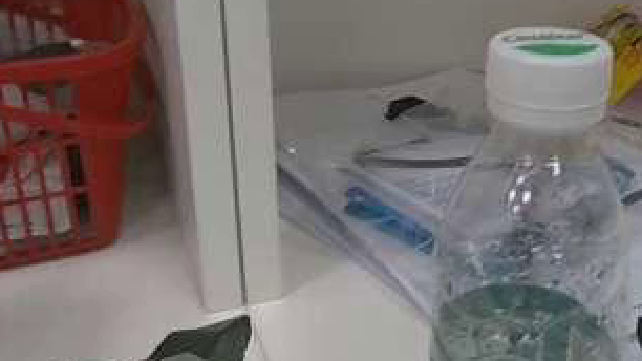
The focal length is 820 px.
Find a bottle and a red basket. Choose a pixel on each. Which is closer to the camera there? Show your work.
Bottle: pixel (529, 315), depth ≈ 21.4 cm
Red basket: pixel (11, 76), depth ≈ 37.1 cm
Depths: 21.4 < 37.1
Closer: bottle
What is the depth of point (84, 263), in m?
0.430
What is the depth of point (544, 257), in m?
0.212
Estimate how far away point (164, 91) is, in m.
0.419
